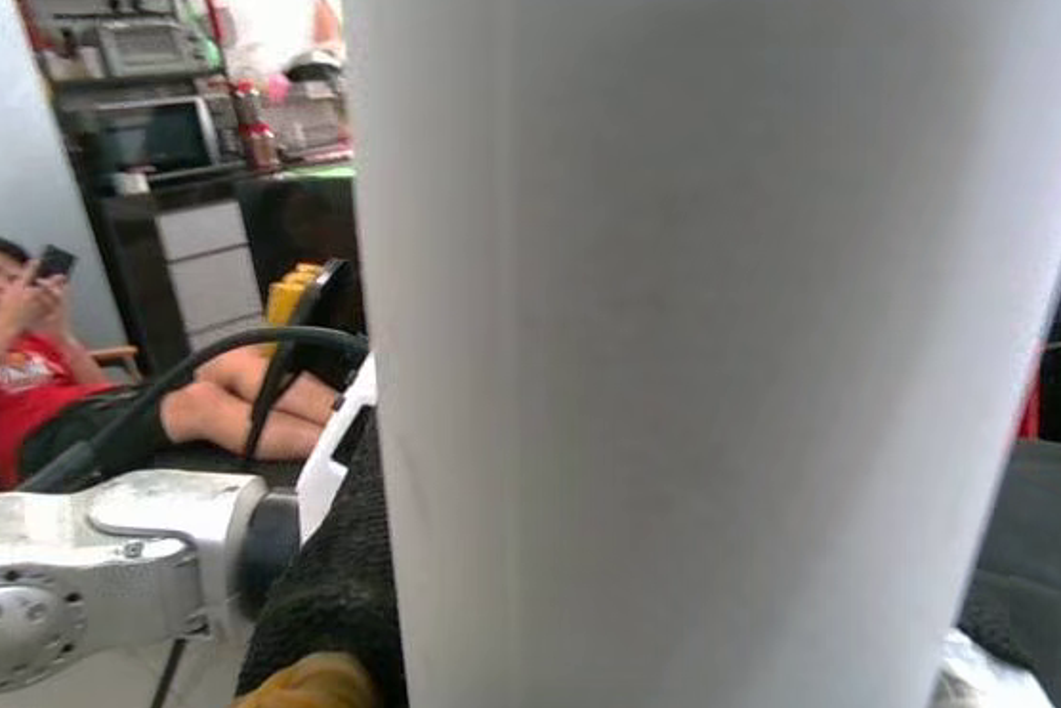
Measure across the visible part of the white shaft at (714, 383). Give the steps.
True span: about 4.5 cm
Edge pixels: (380, 383), (1025, 383)
Apparent span = 1025 - 380 = 645 px
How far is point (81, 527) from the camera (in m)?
0.26
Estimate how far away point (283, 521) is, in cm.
28.0
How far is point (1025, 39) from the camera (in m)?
0.04
